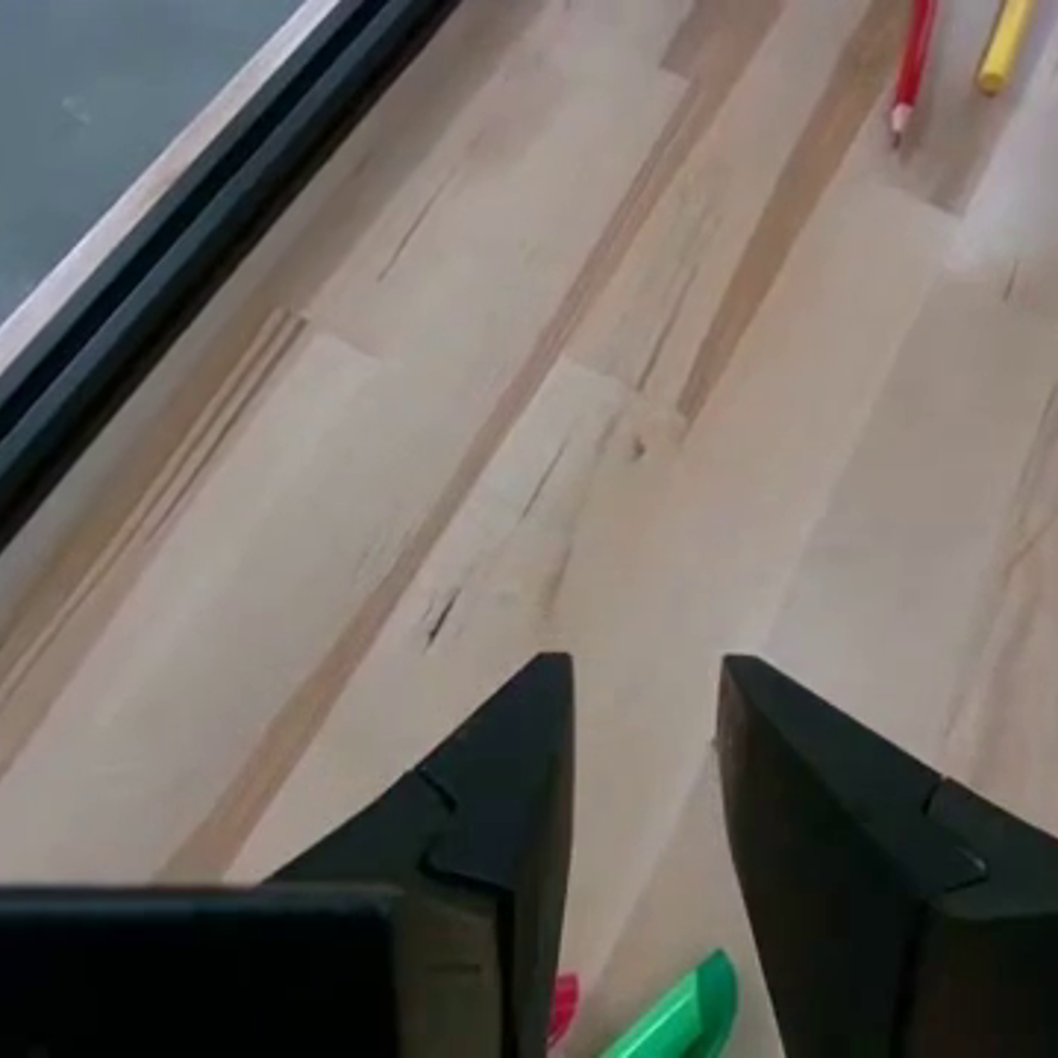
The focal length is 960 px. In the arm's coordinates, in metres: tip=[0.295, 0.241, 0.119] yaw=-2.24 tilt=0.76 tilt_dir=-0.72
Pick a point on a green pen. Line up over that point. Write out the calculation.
Green pen: at (674, 1015)
Spot straight below the gripper: (589, 831)
Error right in the picture ≈ 0.019 m
Error up in the picture ≈ -0.040 m
Picture right, in the arm's axes = (cos(yaw), sin(yaw)) = (cos(-2.24), sin(-2.24)) = (-0.620, -0.784)
Picture up, in the arm's axes = (-sin(yaw), cos(yaw)) = (0.784, -0.620)
Move = error right · picture right + error up · picture up = 0.019 · (-0.620, -0.784) + (-0.040) · (0.784, -0.620) = (-0.043, 0.010) m
Target = tip + move = (0.295, 0.241) + (-0.043, 0.010) = (0.252, 0.251) m
Distance to move = √((-0.043)² + 0.010²) = 0.044 m
Lined up already (within 0.02 m)? 0.044 ≥ 0.02, so no
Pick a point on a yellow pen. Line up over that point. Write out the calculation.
Yellow pen: at (994, 86)
Spot straight below the gripper: (589, 831)
Error right in the picture ≈ 0.142 m
Error up in the picture ≈ 0.249 m
Picture right, in the arm's axes = (cos(yaw), sin(yaw)) = (cos(-2.24), sin(-2.24)) = (-0.620, -0.784)
Picture up, in the arm's axes = (-sin(yaw), cos(yaw)) = (0.784, -0.620)
Move = error right · picture right + error up · picture up = 0.142 · (-0.620, -0.784) + 0.249 · (0.784, -0.620) = (0.107, -0.266) m
Target = tip + move = (0.295, 0.241) + (0.107, -0.266) = (0.402, -0.025) m
Distance to move = √(0.107² + (-0.266)²) = 0.287 m
Lined up already (within 0.02 m)? 0.287 ≥ 0.02, so no
